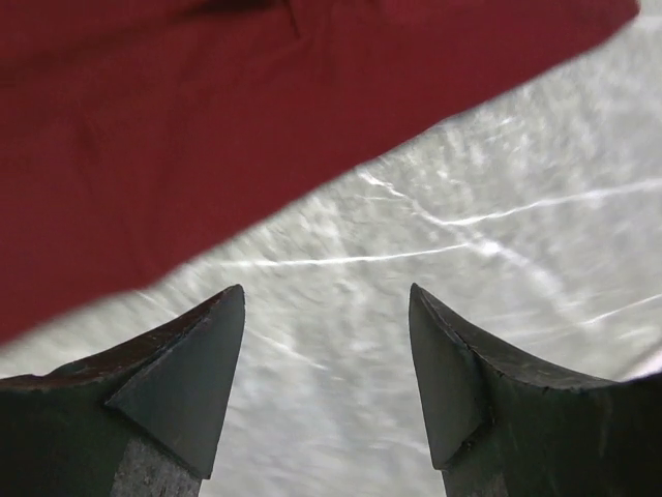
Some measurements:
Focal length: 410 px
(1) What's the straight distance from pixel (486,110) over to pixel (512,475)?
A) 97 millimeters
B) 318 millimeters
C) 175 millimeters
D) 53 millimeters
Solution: B)
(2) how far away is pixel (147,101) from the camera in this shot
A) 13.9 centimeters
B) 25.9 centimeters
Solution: B)
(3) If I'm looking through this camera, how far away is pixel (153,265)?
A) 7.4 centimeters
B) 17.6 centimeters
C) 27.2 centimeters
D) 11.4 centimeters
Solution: C)
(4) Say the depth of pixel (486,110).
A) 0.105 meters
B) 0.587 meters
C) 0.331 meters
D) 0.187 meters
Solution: C)
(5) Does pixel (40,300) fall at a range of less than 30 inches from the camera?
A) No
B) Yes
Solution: B)
